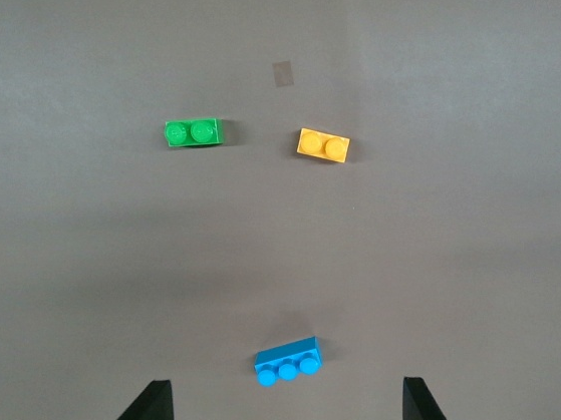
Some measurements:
Sorting the blue brick at pixel x=283, y=362 and the yellow block at pixel x=321, y=144 by pixel row counted from the top, largest first, which ends up first in the list: the yellow block at pixel x=321, y=144 or the blue brick at pixel x=283, y=362? Answer in JSON.
Answer:
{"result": "the blue brick"}
In the camera image, the green brick at pixel x=181, y=131 is present on which side of the blue brick at pixel x=283, y=362: right or left? Answer in JSON.
Answer:
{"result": "left"}
Moving from the green brick at pixel x=181, y=131 to the yellow block at pixel x=321, y=144, does the horizontal pixel coordinate increase? Answer in JSON.
Answer:
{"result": "yes"}
